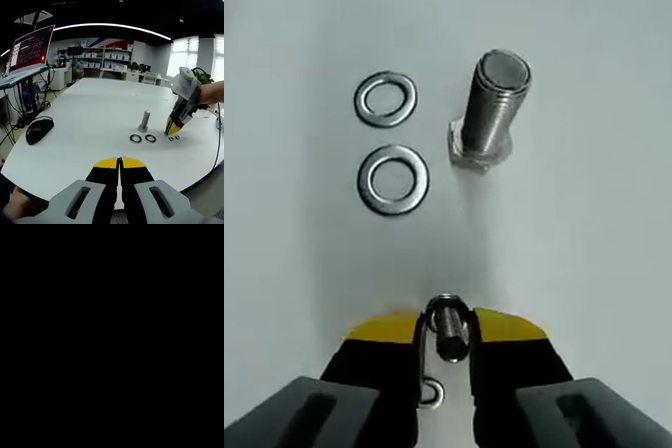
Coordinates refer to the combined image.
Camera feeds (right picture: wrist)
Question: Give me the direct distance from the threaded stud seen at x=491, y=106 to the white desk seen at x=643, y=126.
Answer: about 132 mm

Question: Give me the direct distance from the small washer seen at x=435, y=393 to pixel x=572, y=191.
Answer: about 128 mm

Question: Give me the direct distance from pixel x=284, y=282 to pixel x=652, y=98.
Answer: about 263 mm

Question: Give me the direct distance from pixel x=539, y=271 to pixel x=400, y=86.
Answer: about 126 mm

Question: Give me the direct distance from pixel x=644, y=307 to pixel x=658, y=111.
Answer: about 133 mm

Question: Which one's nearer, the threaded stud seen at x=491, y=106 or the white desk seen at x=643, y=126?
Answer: the threaded stud

